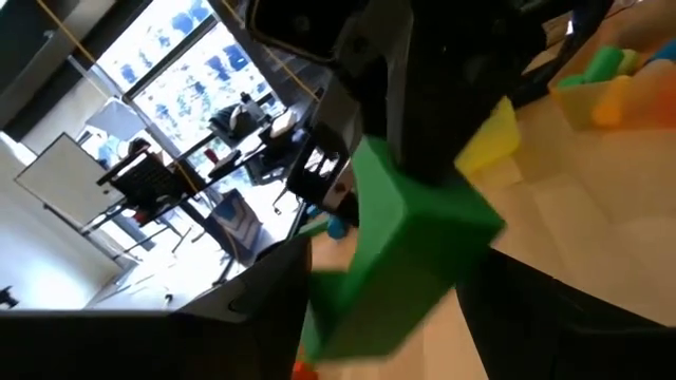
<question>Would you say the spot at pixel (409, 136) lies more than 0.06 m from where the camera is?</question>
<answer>yes</answer>
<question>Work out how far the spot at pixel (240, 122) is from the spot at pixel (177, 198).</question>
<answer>I'd say 0.94 m.</answer>
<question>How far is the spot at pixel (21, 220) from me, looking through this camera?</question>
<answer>It's roughly 3.80 m from the lens.</answer>
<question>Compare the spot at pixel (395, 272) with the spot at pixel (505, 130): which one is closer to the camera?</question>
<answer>The spot at pixel (395, 272).</answer>
